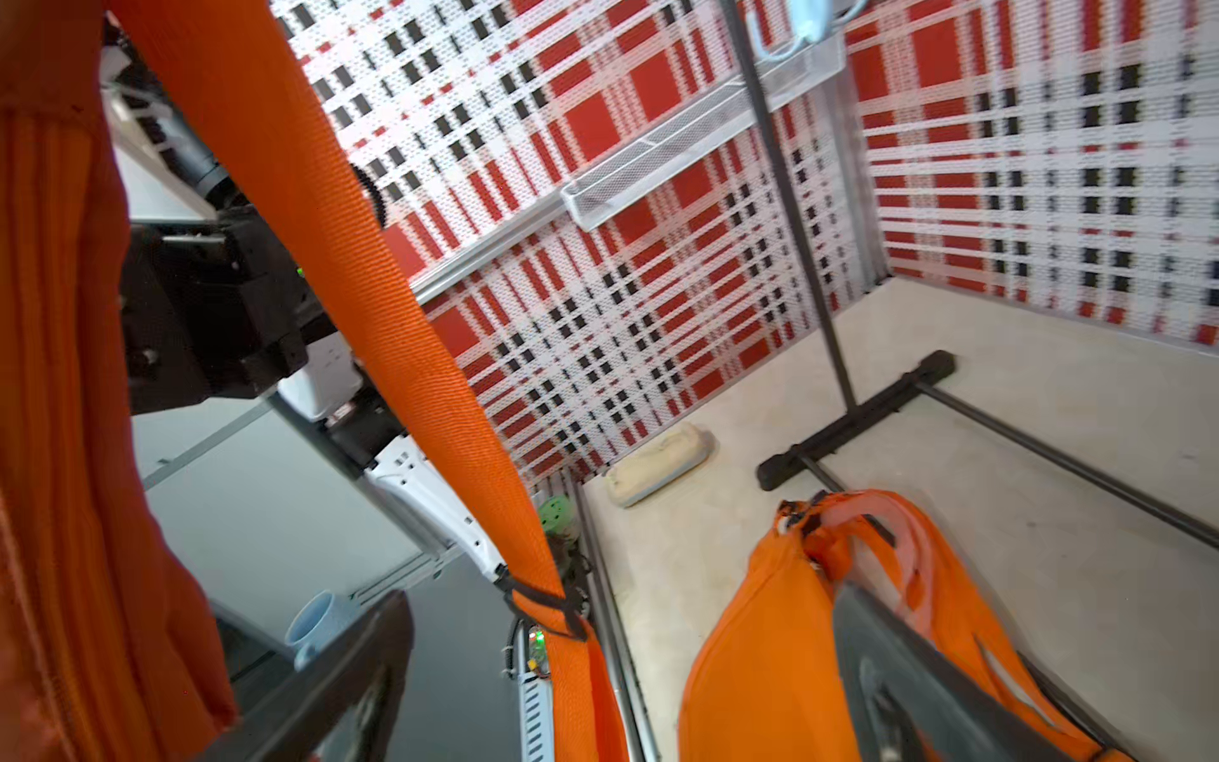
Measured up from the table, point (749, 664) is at 4 in.
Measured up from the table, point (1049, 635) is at 0 in.
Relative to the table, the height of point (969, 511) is 0 in.
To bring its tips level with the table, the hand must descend 16 in.
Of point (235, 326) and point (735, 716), point (735, 716) is lower.
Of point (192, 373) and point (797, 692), point (192, 373) is higher.
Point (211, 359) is 19 in above the table.
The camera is 19 in above the table.
